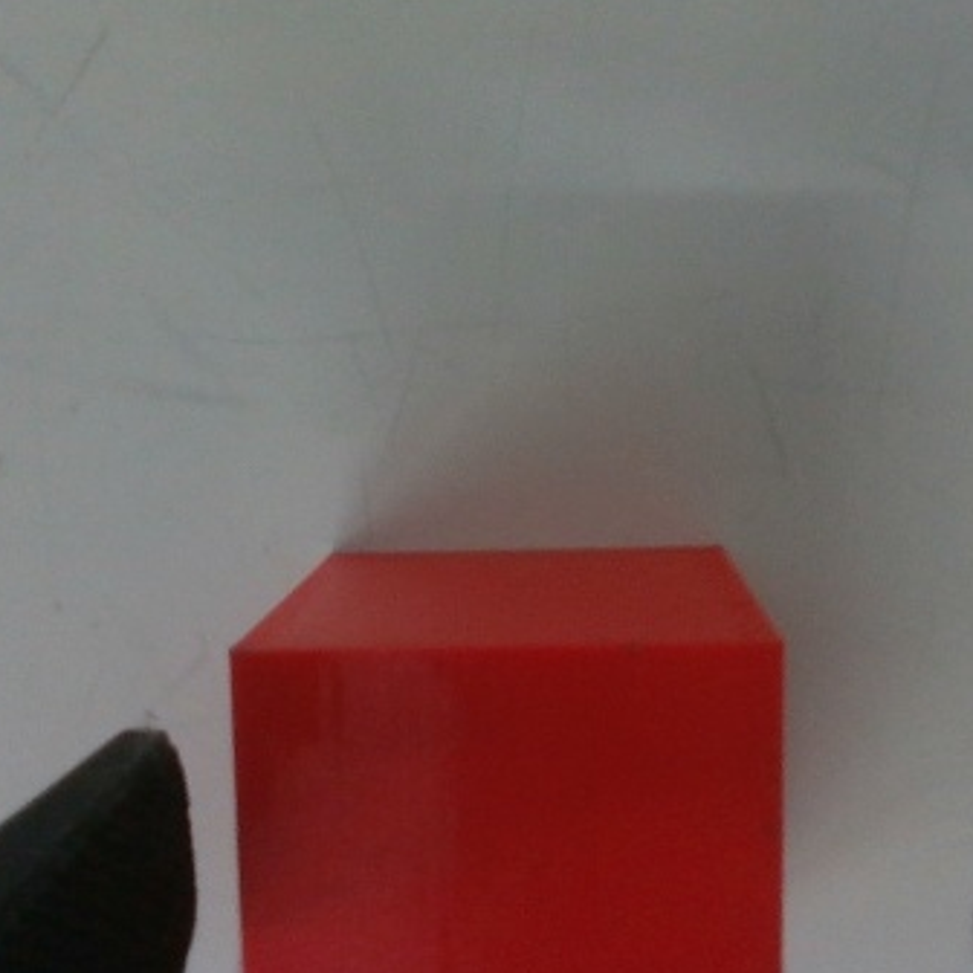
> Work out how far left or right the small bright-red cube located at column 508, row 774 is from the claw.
Left 0.3in
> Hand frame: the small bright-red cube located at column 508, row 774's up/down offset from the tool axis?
Up 0.3in
